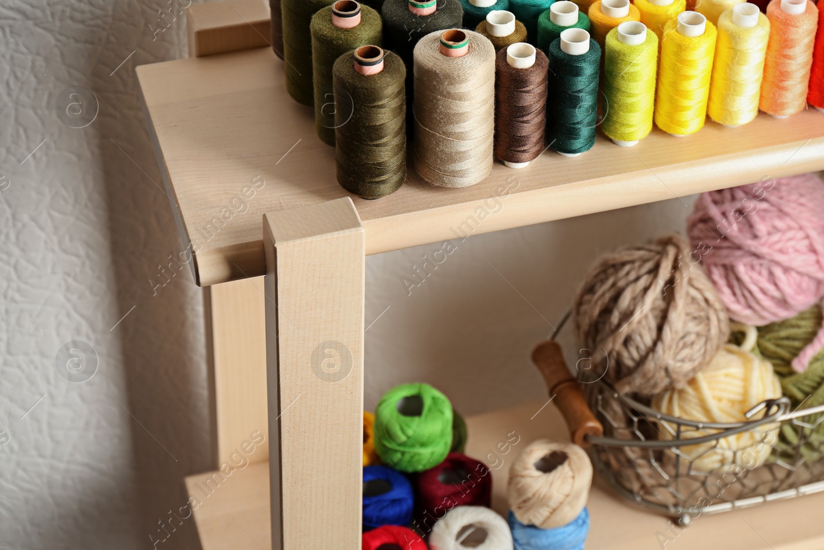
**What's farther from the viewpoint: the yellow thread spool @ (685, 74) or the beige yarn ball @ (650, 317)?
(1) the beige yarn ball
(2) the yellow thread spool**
(1)

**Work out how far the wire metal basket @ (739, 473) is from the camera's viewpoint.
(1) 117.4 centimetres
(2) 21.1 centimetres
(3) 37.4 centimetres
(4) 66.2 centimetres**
(1)

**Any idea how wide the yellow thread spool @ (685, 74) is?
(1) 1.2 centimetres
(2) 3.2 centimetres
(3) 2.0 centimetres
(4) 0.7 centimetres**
(2)

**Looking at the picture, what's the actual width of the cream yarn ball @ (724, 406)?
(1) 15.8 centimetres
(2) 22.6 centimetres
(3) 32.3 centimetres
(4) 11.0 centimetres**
(4)

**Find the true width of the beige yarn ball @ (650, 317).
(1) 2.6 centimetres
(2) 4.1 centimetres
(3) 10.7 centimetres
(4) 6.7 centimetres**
(3)

